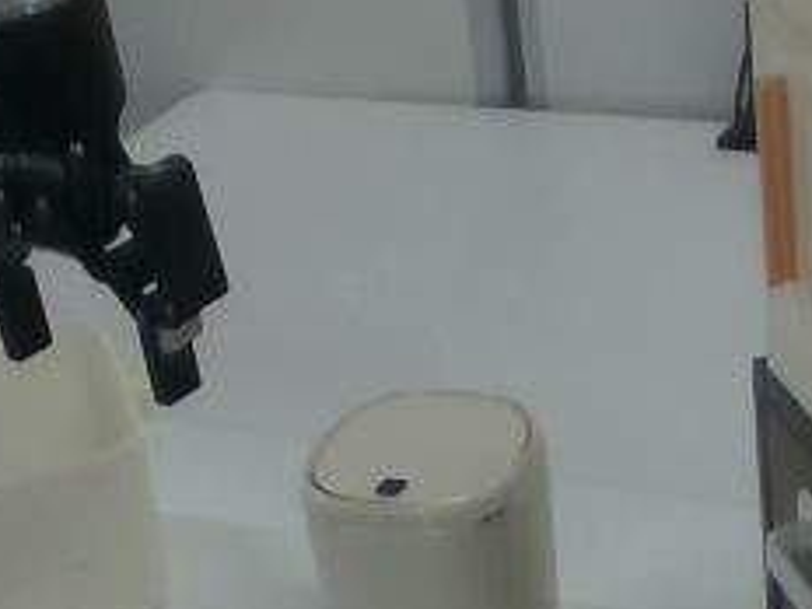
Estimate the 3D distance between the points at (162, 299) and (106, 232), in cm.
4.1
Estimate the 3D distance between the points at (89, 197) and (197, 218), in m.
0.043
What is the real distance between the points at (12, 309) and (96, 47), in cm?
14.4
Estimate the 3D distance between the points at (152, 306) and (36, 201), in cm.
6.0
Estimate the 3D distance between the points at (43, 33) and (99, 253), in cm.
8.9
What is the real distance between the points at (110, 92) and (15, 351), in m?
0.145
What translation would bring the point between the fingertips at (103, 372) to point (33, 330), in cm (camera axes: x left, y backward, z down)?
3.4, -2.1, -2.0
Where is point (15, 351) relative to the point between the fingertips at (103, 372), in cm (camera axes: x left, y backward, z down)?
4.0, -1.6, -1.1
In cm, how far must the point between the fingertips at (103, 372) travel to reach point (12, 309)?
5.0
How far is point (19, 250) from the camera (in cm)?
90.4
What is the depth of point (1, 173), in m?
0.850
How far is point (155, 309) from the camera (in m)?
0.836
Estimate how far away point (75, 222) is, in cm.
83.1
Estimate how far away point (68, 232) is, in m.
0.834
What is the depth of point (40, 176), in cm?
83.6
